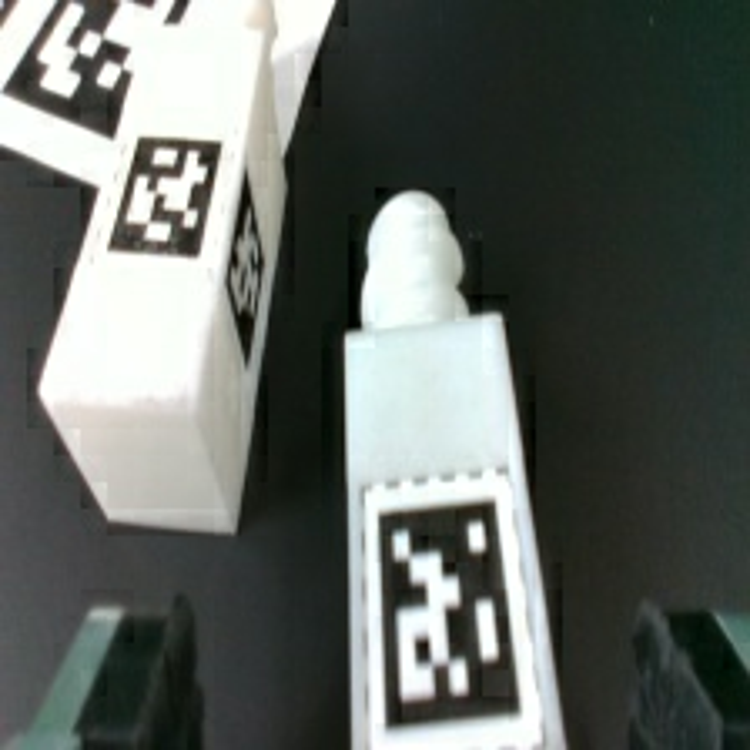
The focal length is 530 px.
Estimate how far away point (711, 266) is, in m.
0.14
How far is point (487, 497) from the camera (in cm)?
8.6
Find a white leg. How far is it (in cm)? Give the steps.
Pixel: (433, 503)
Endpoints: (350, 475), (521, 471)
Size in the image = √((521 − 350)² + (475 − 471)²) = 171 px
Actual size ≈ 2.8 cm
Distance = focal length × actual size / size in the image = 530 × 2.8 / 171 = 8.7 cm
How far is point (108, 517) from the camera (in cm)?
11.9
